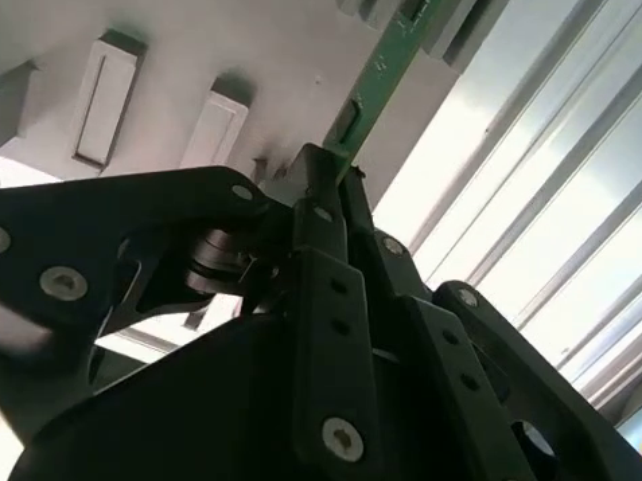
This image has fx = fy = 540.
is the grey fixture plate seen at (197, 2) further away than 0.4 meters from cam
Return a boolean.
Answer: False
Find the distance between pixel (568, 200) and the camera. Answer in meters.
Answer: About 0.257 meters
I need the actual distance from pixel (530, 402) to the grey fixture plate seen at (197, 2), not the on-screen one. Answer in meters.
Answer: About 0.175 meters
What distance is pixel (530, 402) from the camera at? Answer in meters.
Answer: About 0.107 meters
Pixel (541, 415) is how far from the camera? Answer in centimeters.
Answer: About 10.4 centimeters
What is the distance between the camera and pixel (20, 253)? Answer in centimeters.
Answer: About 7.3 centimeters
